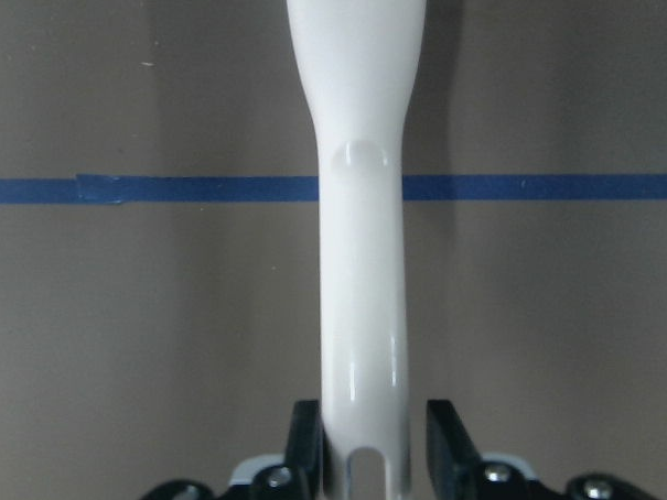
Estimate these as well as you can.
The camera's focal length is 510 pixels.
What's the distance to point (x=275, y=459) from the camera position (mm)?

Point (x=275, y=459) appears at a camera distance of 117 millimetres.

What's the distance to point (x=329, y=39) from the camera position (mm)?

Point (x=329, y=39) appears at a camera distance of 144 millimetres.

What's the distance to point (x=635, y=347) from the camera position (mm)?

Point (x=635, y=347) appears at a camera distance of 213 millimetres.

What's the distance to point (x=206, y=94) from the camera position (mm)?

Point (x=206, y=94) appears at a camera distance of 191 millimetres.

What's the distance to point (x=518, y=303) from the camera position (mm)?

Point (x=518, y=303) appears at a camera distance of 209 millimetres.

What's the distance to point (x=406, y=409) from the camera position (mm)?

Point (x=406, y=409) appears at a camera distance of 142 millimetres.

